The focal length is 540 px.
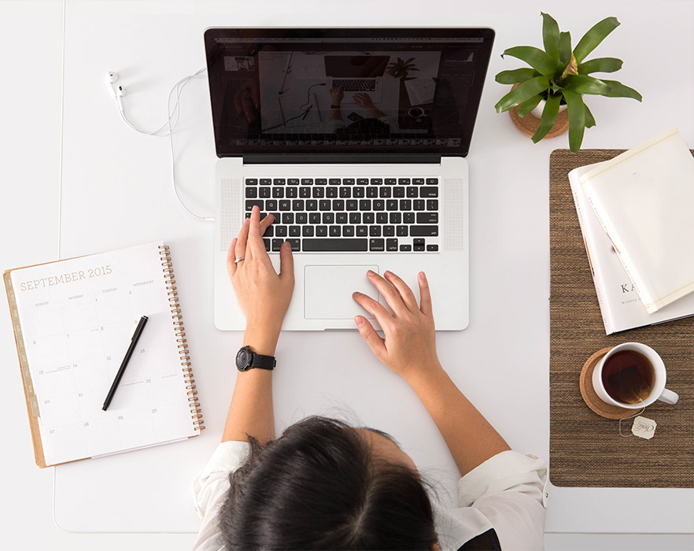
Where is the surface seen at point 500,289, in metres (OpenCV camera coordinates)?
(0.24, 0.02, 0.84)

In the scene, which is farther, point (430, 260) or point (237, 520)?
point (430, 260)

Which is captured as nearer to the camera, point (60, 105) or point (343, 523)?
point (343, 523)

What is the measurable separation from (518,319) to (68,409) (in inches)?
27.6

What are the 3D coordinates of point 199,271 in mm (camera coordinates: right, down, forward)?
(-232, -7, 847)

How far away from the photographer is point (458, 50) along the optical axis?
2.24ft

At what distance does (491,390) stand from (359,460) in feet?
0.97

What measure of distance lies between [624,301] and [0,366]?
1029 mm

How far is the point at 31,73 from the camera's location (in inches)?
35.3

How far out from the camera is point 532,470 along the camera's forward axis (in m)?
0.75

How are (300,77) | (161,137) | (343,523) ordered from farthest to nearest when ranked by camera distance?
(161,137), (300,77), (343,523)

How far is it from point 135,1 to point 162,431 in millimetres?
692

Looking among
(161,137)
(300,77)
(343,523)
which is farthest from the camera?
(161,137)

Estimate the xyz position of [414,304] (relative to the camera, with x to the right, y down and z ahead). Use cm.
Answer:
(10, 4, 82)

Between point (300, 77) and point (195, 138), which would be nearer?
point (300, 77)

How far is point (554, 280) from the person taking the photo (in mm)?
834

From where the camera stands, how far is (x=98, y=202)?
0.85m

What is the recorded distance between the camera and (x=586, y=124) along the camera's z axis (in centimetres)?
77

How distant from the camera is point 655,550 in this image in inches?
54.1

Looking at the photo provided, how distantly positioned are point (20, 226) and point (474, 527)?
83 cm

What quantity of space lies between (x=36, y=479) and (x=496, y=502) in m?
0.79

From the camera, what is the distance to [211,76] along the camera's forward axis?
715mm

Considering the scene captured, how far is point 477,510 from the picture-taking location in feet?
2.38
